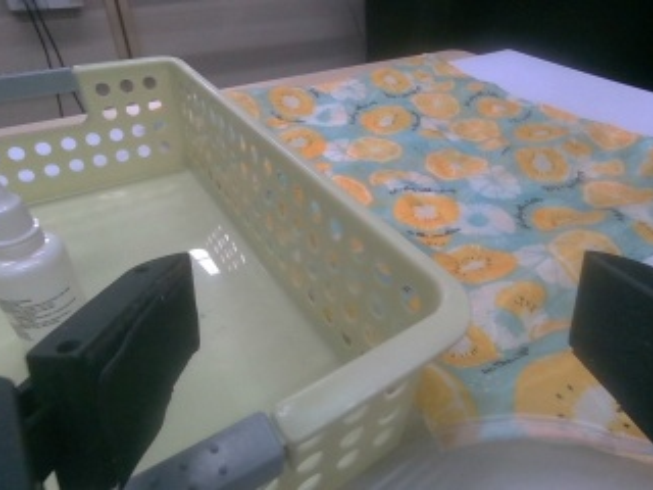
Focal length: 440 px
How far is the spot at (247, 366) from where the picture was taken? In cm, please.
20.4 cm

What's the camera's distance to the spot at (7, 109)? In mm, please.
1230 mm

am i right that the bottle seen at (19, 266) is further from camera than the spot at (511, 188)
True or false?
false

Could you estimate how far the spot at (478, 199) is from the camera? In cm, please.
31.4 cm

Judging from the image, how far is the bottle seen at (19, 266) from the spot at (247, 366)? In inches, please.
3.9 in

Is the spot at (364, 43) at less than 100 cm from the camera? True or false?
false

